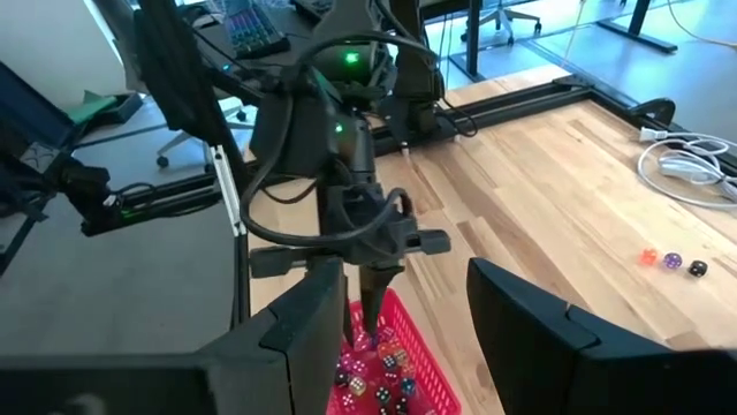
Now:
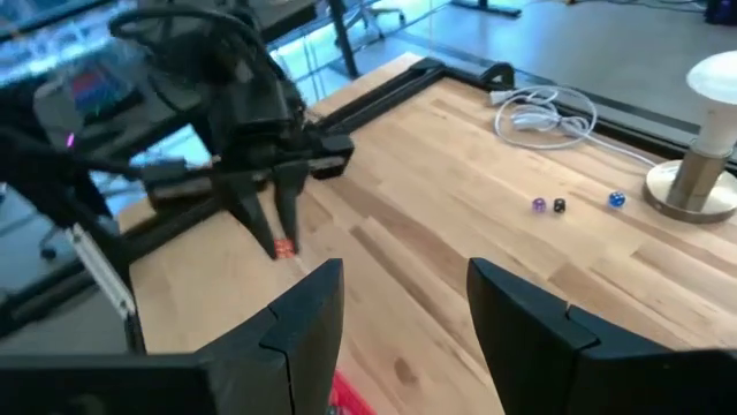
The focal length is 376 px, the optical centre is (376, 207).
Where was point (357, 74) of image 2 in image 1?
[476, 73]
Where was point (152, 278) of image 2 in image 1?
[265, 209]
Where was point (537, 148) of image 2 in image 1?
[682, 200]
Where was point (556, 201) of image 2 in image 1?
[696, 262]
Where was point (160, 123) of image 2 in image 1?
hidden
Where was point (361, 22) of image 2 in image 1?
[494, 22]
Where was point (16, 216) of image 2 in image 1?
[147, 122]
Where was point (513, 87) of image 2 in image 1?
[667, 127]
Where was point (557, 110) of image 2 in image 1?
[721, 166]
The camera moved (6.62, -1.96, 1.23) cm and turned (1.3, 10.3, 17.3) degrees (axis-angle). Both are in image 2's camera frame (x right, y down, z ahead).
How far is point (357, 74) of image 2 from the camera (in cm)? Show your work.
Same point in image 1: (476, 73)
Lens distortion: small
With the camera's turn undone = (476, 73) rotated by (-1.3, -10.3, -17.3) degrees = (365, 72)
Disparity in x = 365 - 357 = 8 px, too small to triangulate
Depth by eye ≈ 291.4 cm
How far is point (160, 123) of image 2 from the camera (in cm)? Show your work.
Same point in image 1: hidden, so can't triangulate
Depth by eye ≈ 88.3 cm
